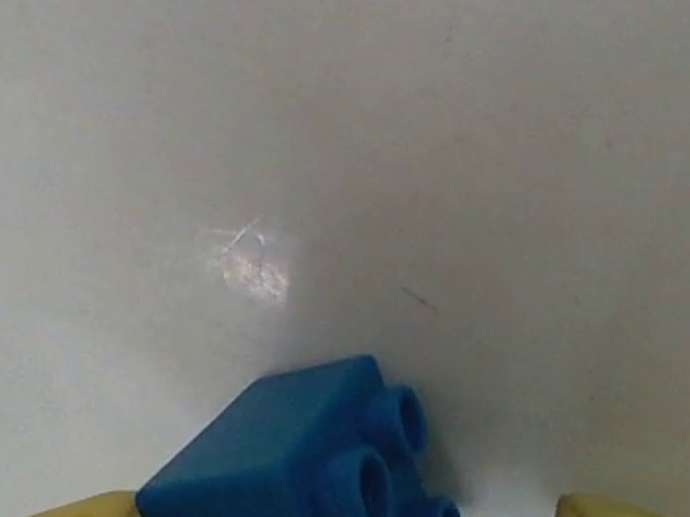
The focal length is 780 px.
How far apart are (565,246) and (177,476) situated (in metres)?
0.052

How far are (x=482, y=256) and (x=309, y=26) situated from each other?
36 millimetres

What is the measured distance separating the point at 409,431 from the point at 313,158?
37mm

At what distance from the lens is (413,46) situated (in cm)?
9.2

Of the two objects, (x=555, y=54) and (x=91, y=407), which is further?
(x=91, y=407)

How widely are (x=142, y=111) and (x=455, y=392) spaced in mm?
57

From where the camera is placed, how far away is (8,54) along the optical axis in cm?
11.1

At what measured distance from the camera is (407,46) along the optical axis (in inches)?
3.62

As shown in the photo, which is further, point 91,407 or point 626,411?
point 91,407

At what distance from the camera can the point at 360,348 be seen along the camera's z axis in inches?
4.12

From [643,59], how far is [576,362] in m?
0.037

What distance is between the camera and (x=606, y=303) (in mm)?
92

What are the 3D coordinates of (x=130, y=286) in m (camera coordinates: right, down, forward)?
(-0.032, 0.004, 0.115)

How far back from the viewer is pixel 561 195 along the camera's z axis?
0.298 feet

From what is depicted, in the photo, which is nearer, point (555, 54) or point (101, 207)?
point (555, 54)

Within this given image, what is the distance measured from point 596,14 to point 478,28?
13 mm

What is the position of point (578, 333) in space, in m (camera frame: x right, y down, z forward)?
(0.029, 0.009, 0.094)

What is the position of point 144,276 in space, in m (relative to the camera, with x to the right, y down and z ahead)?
(-0.029, 0.003, 0.113)

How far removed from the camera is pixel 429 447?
10.5 cm

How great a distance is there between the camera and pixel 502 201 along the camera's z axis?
0.093m

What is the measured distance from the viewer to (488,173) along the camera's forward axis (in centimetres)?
9.3
